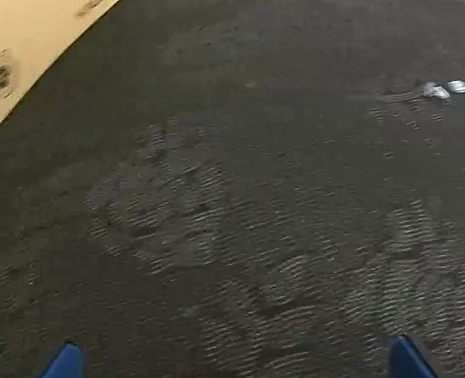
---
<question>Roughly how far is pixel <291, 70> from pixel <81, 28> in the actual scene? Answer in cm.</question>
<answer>Roughly 20.8 cm.</answer>
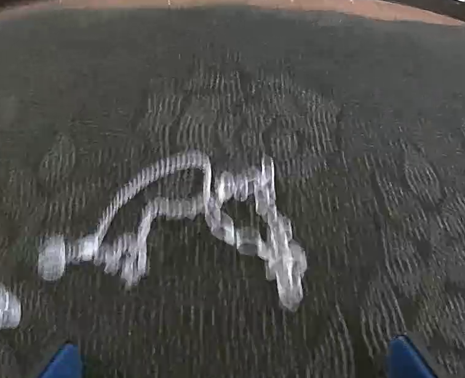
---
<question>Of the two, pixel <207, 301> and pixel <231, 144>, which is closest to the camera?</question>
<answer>Pixel <207, 301>.</answer>
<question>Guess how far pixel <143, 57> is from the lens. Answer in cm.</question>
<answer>Roughly 20.4 cm.</answer>
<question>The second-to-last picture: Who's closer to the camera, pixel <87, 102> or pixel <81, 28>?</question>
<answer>Pixel <87, 102>.</answer>
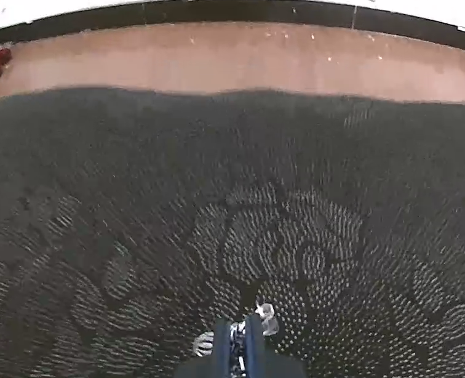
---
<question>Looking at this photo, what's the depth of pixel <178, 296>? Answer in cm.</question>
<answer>Roughly 17.8 cm.</answer>
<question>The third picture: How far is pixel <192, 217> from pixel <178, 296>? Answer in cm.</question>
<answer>Roughly 4.8 cm.</answer>
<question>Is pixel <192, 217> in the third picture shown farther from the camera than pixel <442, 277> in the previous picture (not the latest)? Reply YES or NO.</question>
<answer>YES.</answer>
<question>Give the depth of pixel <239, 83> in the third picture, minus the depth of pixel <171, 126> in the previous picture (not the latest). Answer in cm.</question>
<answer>92.3 cm.</answer>
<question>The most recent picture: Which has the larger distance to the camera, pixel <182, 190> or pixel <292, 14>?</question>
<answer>Pixel <292, 14>.</answer>
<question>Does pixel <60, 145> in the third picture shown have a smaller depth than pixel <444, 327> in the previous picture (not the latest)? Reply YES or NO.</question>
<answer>NO.</answer>
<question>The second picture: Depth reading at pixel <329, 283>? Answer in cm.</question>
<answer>Roughly 12.4 cm.</answer>
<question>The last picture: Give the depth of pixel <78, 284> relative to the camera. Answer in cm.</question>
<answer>Roughly 18.3 cm.</answer>
